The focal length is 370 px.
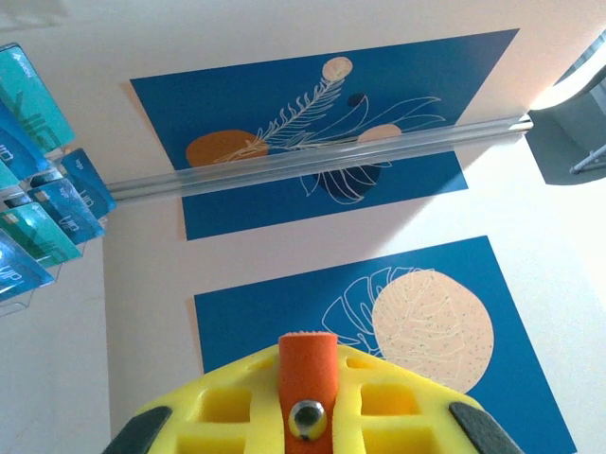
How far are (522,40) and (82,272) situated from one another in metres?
0.806

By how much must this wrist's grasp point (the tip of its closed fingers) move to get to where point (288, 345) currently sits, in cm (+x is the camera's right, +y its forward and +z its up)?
(-0.4, -2.7, 1.4)

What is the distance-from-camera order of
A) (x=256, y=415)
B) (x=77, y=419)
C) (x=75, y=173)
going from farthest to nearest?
(x=77, y=419) → (x=75, y=173) → (x=256, y=415)

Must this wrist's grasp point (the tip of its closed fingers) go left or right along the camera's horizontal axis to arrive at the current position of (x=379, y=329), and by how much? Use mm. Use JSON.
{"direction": "right", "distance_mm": 142}

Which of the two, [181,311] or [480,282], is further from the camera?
[480,282]

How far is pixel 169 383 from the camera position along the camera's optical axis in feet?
2.100

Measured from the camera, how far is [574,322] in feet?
2.391

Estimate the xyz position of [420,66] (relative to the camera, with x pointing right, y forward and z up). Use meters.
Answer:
(0.202, 0.635, 0.275)

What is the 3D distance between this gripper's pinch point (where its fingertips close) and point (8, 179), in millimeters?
315

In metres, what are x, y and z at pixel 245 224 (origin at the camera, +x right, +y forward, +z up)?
(-0.117, 0.759, 0.004)

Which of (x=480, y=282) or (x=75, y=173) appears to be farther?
(x=480, y=282)

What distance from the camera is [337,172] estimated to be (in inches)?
32.19

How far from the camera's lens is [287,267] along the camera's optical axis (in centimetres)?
73.5

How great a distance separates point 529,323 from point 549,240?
192 mm

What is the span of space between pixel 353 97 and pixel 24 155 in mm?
521

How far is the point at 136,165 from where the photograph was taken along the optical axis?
0.695 metres

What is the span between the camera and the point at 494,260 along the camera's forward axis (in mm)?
768

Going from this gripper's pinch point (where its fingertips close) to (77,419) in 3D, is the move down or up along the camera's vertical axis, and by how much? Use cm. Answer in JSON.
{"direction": "down", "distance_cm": 20.2}

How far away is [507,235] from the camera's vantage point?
31.10 inches

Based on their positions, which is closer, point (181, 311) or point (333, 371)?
point (333, 371)

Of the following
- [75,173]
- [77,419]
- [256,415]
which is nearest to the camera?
[256,415]

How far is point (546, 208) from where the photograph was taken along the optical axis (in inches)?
32.28

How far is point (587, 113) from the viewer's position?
1975 mm

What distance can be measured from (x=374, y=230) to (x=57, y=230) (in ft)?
1.881

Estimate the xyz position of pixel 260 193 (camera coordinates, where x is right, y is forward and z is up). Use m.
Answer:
(-0.090, 0.787, 0.070)

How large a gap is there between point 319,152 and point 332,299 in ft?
1.017

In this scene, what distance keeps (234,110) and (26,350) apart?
0.440m
